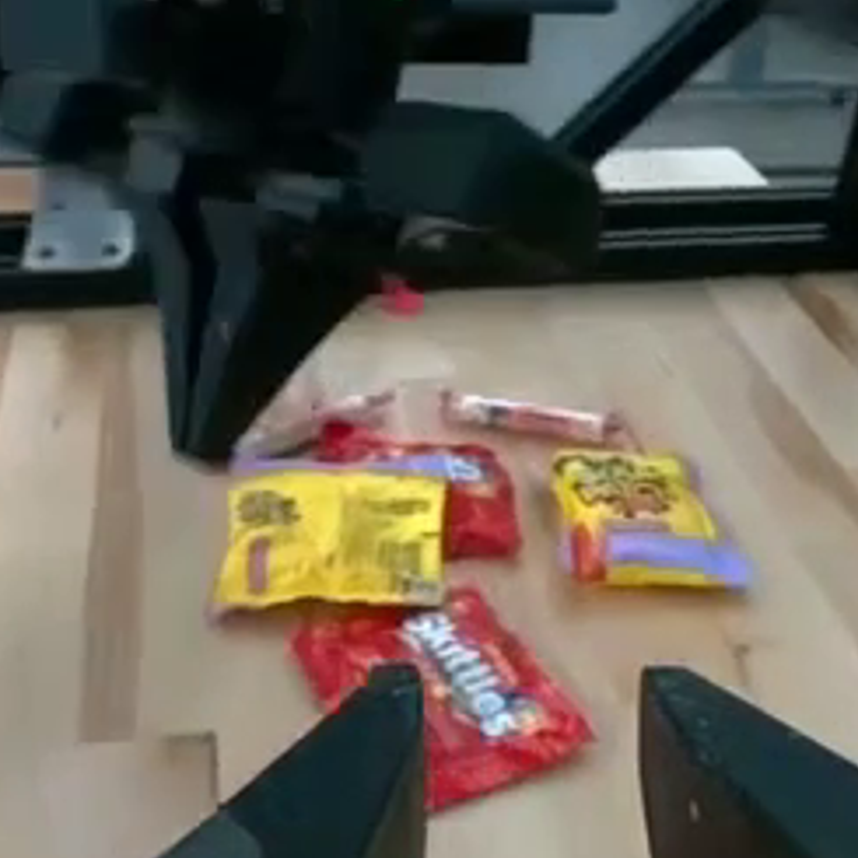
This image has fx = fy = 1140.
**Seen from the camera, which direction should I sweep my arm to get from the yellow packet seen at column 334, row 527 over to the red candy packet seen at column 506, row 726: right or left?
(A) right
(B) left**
(A)

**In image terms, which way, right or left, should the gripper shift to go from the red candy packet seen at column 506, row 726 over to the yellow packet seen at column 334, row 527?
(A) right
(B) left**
(B)

